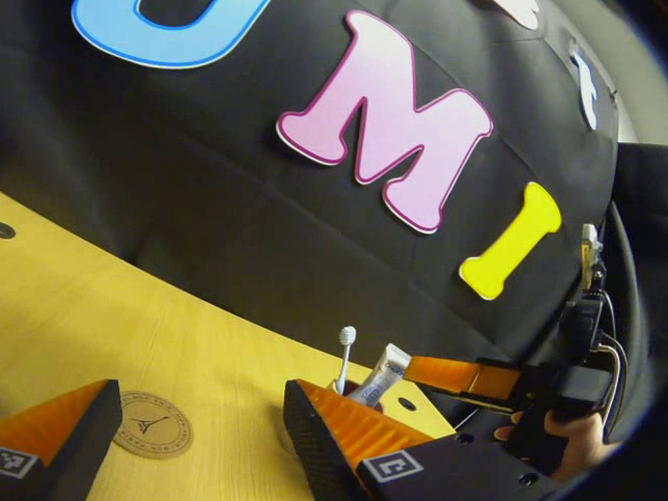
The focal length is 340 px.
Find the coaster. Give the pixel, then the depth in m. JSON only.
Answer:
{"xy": [151, 424], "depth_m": 0.227}

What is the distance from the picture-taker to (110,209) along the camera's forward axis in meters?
0.437

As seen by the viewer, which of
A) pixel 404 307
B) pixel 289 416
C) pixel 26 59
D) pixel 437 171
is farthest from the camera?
pixel 404 307

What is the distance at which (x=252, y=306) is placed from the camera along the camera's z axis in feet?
1.945

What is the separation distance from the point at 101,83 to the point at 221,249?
363 millimetres

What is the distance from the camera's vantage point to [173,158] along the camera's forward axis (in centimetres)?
43.0

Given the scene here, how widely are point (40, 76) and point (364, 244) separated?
0.632m

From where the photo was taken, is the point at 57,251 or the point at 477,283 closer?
the point at 57,251

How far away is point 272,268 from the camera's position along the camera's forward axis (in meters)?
0.564

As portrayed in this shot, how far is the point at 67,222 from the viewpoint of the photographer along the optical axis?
16.70 inches

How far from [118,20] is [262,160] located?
33.4cm

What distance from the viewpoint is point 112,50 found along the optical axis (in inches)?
12.28

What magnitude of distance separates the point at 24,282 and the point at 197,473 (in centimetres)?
30.8

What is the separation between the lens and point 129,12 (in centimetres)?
29.1

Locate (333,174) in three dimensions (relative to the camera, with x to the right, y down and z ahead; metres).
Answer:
(0.004, -0.133, 0.516)

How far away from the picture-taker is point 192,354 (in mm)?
378

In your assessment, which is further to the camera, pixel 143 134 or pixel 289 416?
pixel 143 134

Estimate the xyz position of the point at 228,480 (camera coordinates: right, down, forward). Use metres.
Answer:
(-0.067, 0.236, 0.223)
